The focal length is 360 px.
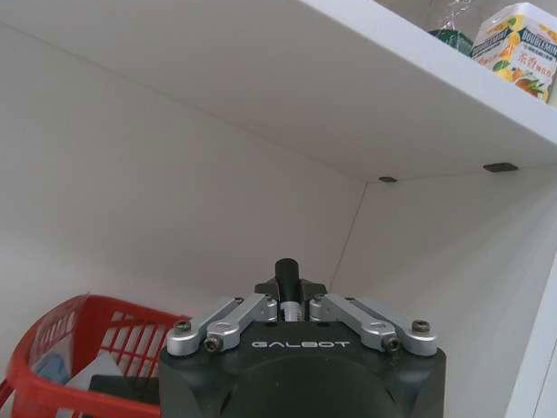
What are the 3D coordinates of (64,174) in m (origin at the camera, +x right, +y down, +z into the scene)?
(-0.207, -0.034, 0.339)

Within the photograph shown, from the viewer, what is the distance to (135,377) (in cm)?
33.6

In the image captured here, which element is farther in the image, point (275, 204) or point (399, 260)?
point (275, 204)

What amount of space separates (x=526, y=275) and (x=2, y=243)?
1.377 feet

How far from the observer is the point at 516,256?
217 mm

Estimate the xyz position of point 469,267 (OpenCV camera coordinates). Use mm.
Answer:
(132, 40, 246)

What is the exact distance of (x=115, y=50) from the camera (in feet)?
0.943

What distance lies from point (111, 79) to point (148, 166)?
0.305ft

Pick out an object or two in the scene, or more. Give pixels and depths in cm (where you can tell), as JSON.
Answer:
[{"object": "red basket", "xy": [67, 337], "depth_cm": 29.2}, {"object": "black pen", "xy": [284, 273]}]

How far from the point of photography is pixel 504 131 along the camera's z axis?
20.0 cm

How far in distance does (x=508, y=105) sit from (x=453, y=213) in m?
0.112

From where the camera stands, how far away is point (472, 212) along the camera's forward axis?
262 millimetres

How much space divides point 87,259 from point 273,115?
0.229m

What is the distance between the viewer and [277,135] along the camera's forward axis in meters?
0.366

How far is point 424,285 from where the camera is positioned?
11.02 inches

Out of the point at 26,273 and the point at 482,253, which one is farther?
the point at 26,273

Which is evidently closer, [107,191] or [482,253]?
[482,253]

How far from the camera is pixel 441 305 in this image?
257mm
